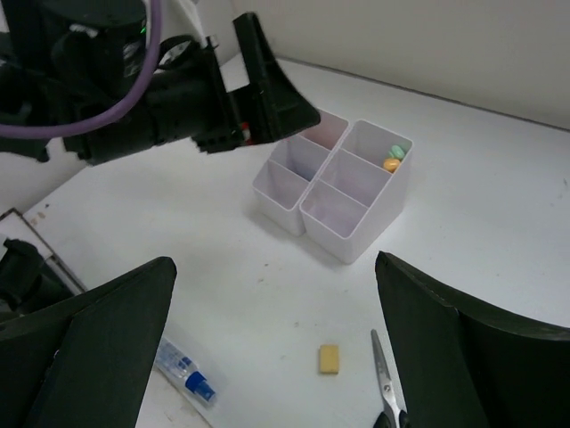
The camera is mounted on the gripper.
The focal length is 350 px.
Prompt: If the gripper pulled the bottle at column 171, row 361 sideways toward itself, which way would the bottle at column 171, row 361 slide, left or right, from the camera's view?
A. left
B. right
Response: B

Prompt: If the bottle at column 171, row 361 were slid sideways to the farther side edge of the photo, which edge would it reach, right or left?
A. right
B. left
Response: A

